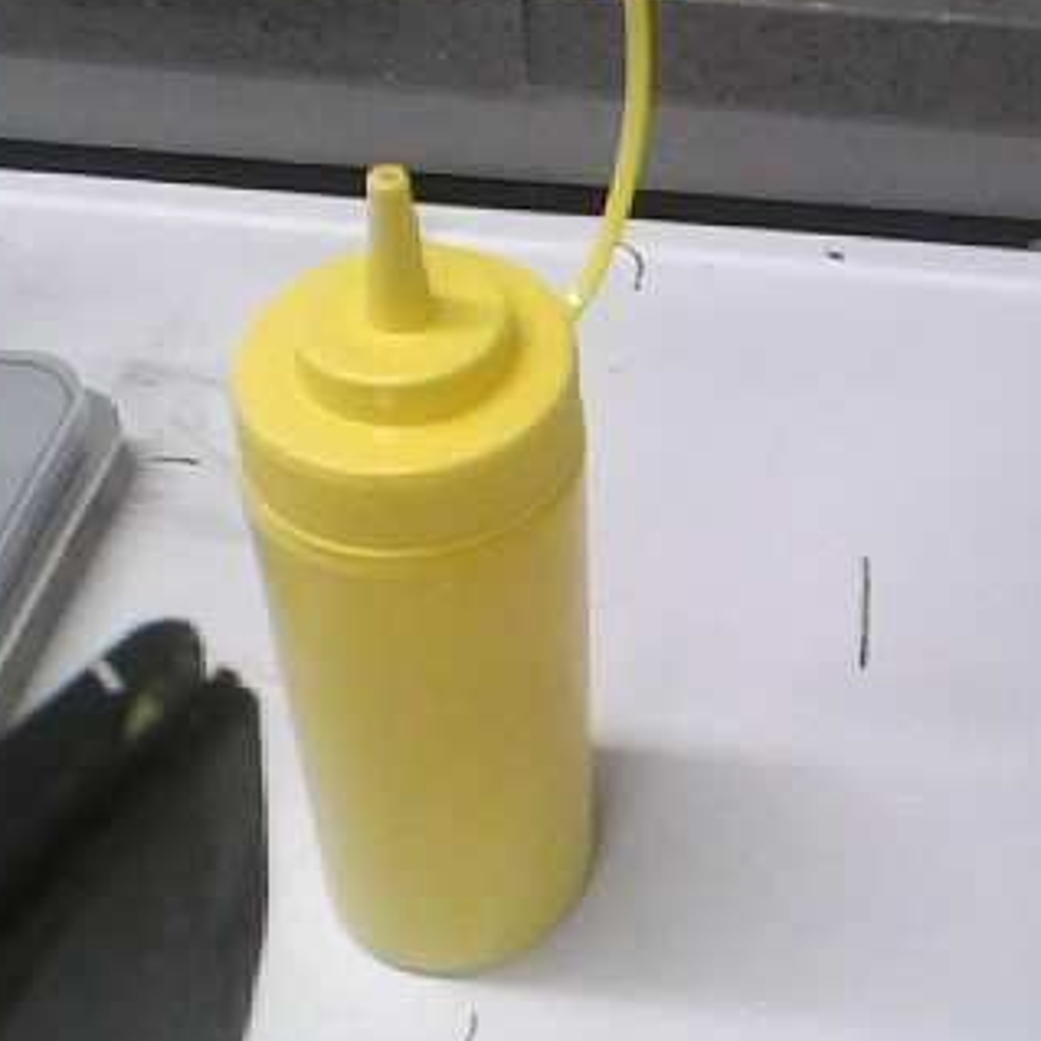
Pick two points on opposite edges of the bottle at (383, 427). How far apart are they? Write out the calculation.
Real span ~ 6.1 cm
Opposite edges: (236, 411), (585, 449)
Apparent span = sqrt((585 - 236)**2 + (449 - 411)**2) = 351 px
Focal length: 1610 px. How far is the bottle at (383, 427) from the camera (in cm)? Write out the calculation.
Distance from the camera = focal length * real span / apparent span = 1610 * 6.1 / 351 = 28.0 cm
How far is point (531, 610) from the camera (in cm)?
29.4
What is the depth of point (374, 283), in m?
0.268
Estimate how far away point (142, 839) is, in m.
0.095
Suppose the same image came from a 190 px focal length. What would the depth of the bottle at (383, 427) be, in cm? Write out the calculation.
Distance from the camera = focal length * real span / apparent span = 190 * 6.1 / 351 = 3.3 cm
